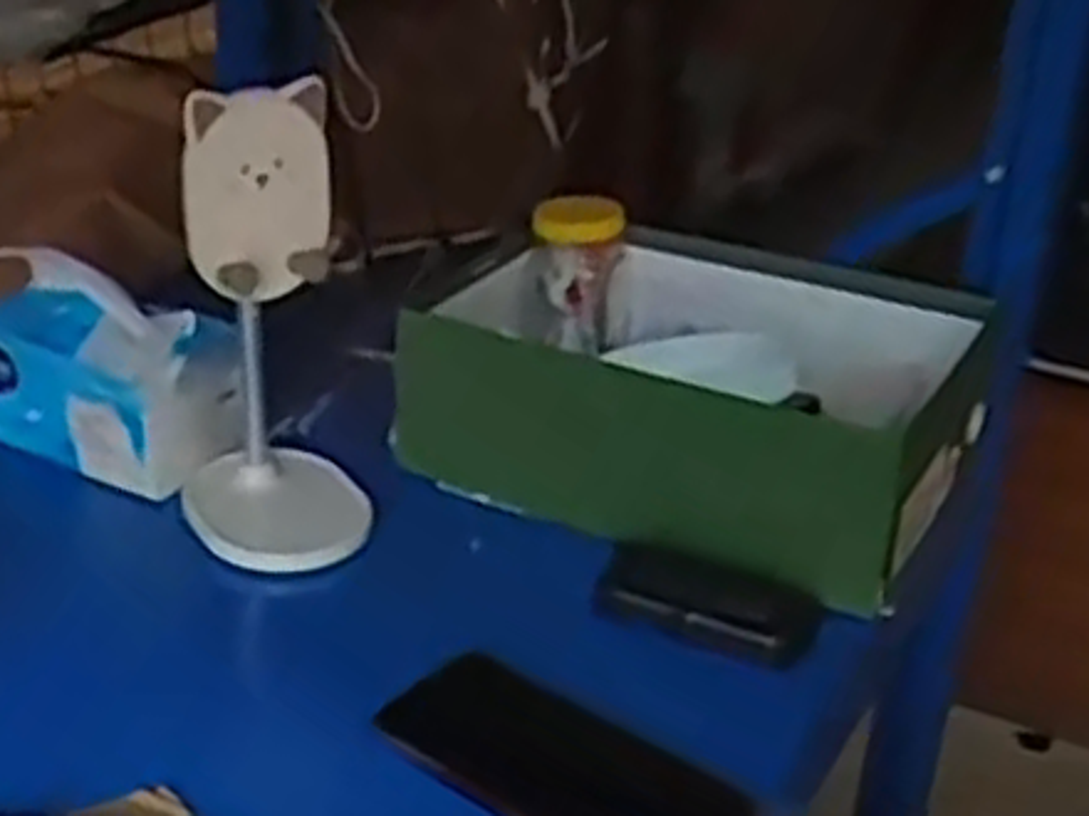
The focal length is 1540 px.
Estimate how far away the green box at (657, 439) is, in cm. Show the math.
Edges: (397, 329), (966, 454)
True span ~ 34.9 cm
Span in the image = sqrt((966 - 397)**2 + (454 - 329)**2) = 583 px
Distance = focal length * true span / span in the image = 1540 * 34.9 / 583 = 92.2 cm
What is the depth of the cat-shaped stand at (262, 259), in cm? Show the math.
Edges: (231, 92), (284, 572)
True span ~ 27.2 cm
Span in the image = sqrt((284 - 231)**2 + (572 - 92)**2) = 483 px
Distance = focal length * true span / span in the image = 1540 * 27.2 / 483 = 86.7 cm
